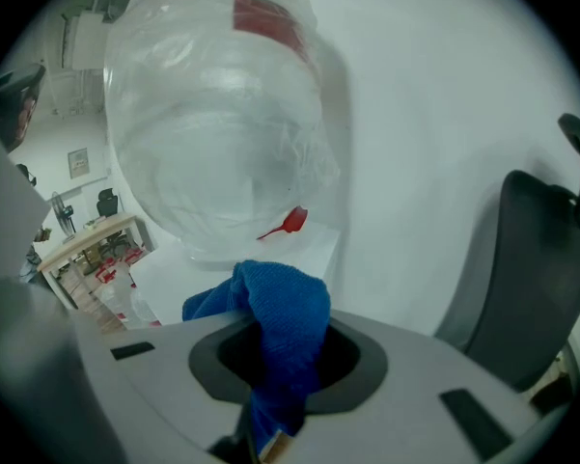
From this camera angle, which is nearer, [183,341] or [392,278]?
[183,341]

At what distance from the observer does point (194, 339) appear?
2.02 inches

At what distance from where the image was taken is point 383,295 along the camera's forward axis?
0.938 feet

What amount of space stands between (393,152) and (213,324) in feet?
0.970

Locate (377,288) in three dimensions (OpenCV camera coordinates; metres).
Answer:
(0.197, 0.127, 0.286)

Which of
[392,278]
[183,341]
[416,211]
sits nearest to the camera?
[183,341]

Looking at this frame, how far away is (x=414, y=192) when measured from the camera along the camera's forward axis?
7.63 inches

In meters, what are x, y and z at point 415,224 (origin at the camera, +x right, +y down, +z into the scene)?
(0.220, -0.014, 0.210)

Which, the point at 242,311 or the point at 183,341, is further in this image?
the point at 242,311

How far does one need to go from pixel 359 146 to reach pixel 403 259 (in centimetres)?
22.3

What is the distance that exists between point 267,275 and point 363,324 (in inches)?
2.43

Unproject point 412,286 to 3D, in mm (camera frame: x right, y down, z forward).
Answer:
(263, 114, 248)

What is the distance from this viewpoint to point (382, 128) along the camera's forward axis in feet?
0.590

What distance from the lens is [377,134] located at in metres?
0.186

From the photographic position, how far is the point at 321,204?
0.887 ft

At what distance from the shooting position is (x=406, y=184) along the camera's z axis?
195 millimetres

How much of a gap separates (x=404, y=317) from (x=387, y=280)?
5.53 inches

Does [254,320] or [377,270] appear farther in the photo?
[377,270]

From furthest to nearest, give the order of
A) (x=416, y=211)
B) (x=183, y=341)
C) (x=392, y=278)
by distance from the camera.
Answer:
(x=392, y=278), (x=416, y=211), (x=183, y=341)

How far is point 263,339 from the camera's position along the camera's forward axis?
0.067 m

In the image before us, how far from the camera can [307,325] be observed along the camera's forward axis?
0.221 ft

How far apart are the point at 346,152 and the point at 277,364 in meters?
0.274
